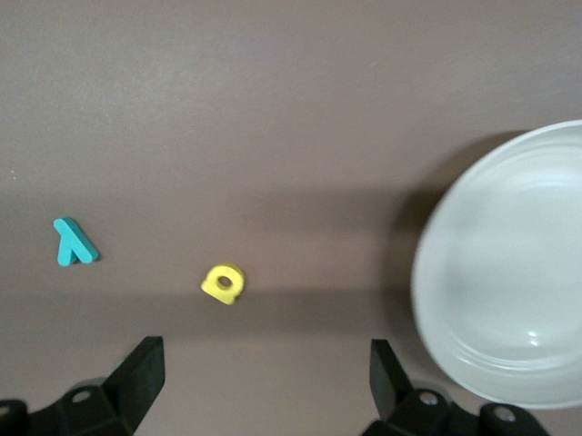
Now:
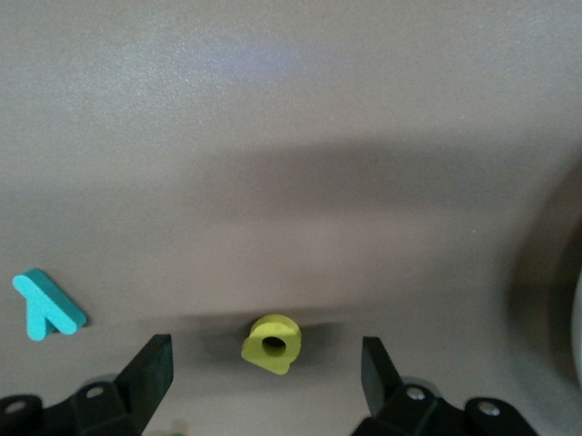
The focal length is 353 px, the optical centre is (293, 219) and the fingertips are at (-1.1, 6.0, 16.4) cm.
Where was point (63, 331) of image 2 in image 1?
[82, 261]
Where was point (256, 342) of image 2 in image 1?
[212, 279]
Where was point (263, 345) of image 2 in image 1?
[217, 281]
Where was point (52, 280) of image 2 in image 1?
[78, 225]
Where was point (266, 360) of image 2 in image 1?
[218, 292]
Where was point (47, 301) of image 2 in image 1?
[75, 238]
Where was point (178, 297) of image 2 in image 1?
[163, 244]
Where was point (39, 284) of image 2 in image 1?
[71, 227]
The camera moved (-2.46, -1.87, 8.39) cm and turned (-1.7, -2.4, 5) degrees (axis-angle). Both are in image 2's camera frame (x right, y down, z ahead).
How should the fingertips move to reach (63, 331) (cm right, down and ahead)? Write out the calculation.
Same point in image 1: (82, 261)
Lens distortion: small
Corrected for the turn = (82, 261) rotated by (1.7, 2.4, -5) degrees = (106, 267)
Shift in y = 267 - 331 = -64 px
Pixels from centre = 267 - 219 = 48 px
Depth = (focal length * move down - pixels from centre * move ahead) / shift = (353 * (-1.87) - 48 * 8.39) / (-64) = (-660.11 - 402.72) / (-64) = -1062.83 / (-64) = 16.6 cm
Right of the camera ≈ -11.0 cm
Down from the camera ≈ 5.4 cm
Offset = (right, down, depth) - fingertips = (-11.0, 5.4, 16.6) - (-1.1, 6.0, 16.4) = (-9.9, -0.6, 0.2) cm
Between the fingers? no
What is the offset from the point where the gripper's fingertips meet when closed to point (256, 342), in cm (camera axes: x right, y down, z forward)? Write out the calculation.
Same point in image 1: (212, 279)
Lens distortion: small
Corrected for the turn = (212, 279) rotated by (1.7, 2.4, -5) degrees = (233, 274)
Shift in y = 274 - 342 = -68 px
Pixels from centre = 274 - 219 = 55 px
Depth = (focal length * move down - pixels from centre * move ahead) / shift = (353 * (-1.87) - 55 * 8.39) / (-68) = (-660.11 - 461.45) / (-68) = -1121.56 / (-68) = 16.5 cm
Right of the camera = (x - centre x) * depth / focal length = (256 - 293) * 16.5 / 353 = -1.7 cm
Down from the camera = (y - centre y) * depth / focal length = (342 - 219) * 16.5 / 353 = 5.7 cm
Offset = (right, down, depth) - fingertips = (-1.7, 5.7, 16.5) - (-1.1, 6.0, 16.4) = (-0.6, -0.3, 0.1) cm
Between the fingers? yes
